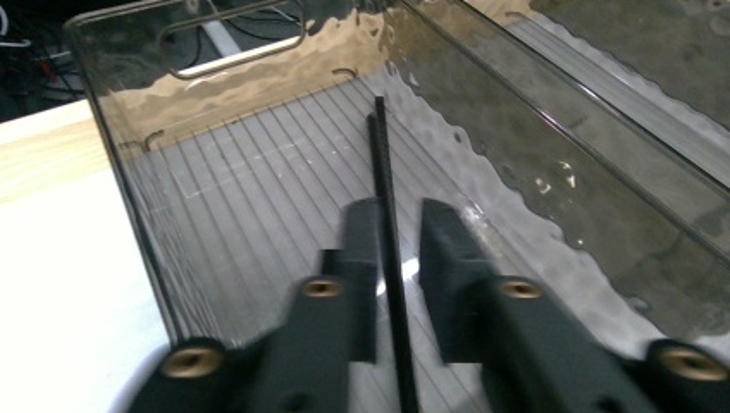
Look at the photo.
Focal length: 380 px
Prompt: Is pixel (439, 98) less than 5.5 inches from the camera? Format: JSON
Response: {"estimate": false}

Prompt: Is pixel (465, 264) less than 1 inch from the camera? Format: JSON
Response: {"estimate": false}

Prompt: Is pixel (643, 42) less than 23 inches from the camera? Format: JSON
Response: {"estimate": true}

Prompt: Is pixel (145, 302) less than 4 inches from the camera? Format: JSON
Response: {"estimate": false}

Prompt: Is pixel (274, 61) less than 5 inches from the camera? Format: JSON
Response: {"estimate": false}

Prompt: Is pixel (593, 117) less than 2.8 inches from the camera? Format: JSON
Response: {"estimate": false}

